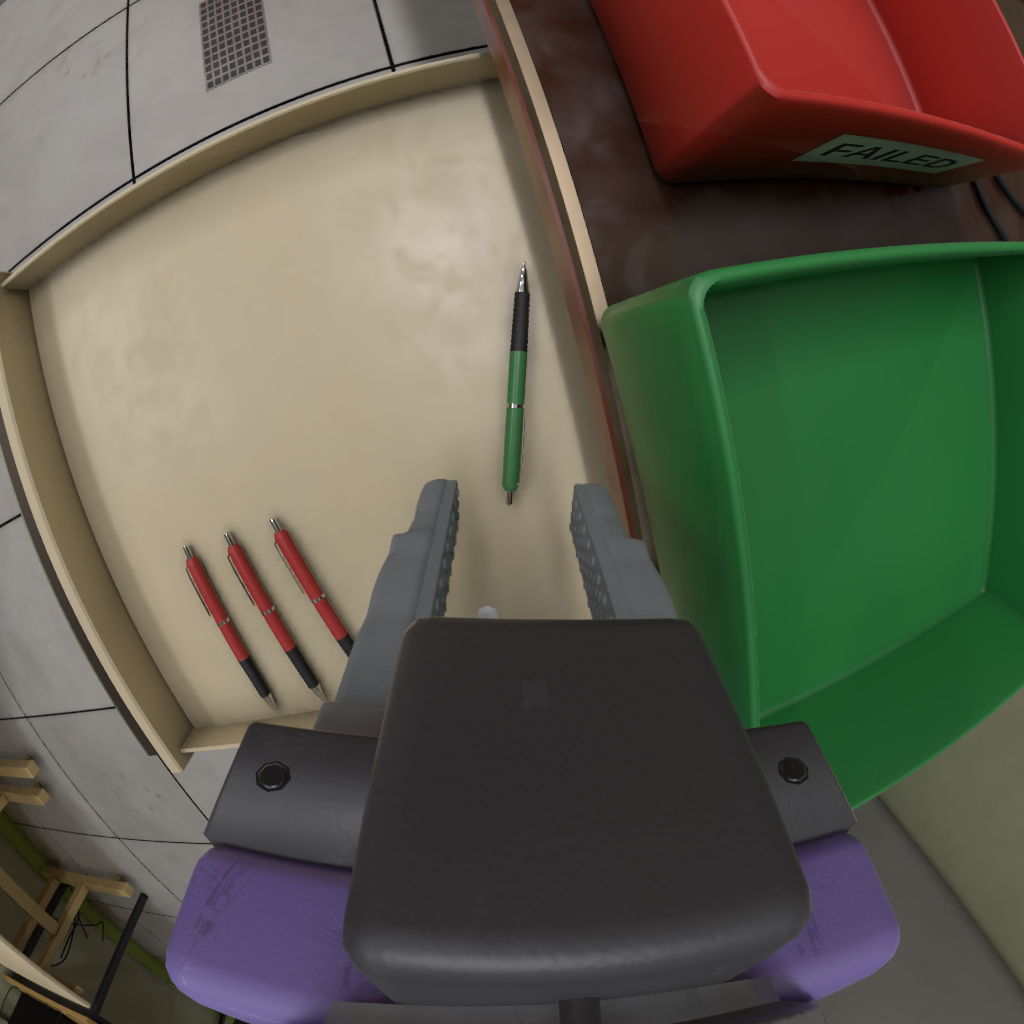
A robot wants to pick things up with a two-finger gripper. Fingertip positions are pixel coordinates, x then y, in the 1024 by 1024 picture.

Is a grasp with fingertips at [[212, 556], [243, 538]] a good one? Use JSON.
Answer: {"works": false, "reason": "off_balance"}

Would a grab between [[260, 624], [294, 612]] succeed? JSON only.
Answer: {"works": true}

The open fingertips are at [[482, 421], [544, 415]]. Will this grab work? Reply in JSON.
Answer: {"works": true}

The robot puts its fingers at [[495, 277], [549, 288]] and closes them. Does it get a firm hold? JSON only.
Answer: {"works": false, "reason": "off_balance"}

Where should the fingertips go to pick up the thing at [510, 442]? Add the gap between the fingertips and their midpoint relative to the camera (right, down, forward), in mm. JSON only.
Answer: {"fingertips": [[488, 381], [542, 385]], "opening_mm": 31, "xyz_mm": [2, -73, 283]}

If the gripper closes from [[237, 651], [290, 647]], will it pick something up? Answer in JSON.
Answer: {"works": false, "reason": "blocked"}

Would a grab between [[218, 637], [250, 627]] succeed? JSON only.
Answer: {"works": true}

